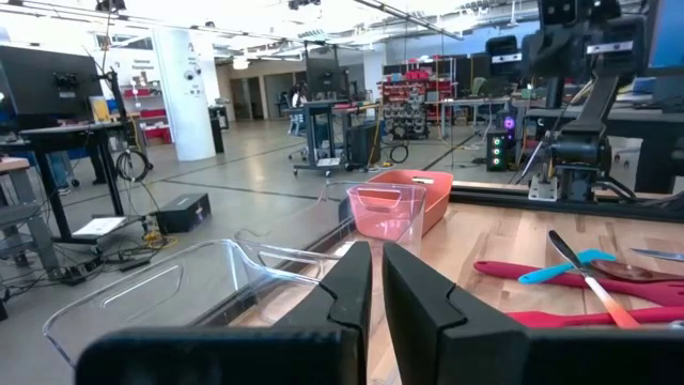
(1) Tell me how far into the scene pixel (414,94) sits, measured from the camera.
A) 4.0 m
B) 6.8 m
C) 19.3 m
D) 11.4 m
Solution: A) 4.0 m
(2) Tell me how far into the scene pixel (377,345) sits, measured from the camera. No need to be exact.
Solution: 0.3 m
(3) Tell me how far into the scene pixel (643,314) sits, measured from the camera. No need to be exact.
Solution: 0.3 m
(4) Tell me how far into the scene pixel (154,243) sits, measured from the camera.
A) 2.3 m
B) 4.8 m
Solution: A) 2.3 m
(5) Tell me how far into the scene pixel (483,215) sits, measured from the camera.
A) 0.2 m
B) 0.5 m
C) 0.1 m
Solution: B) 0.5 m
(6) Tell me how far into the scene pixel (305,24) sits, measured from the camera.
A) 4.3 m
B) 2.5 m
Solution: A) 4.3 m
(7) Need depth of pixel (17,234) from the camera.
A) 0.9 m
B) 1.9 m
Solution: B) 1.9 m
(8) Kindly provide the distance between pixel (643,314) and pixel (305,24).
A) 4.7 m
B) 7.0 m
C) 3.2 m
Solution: A) 4.7 m
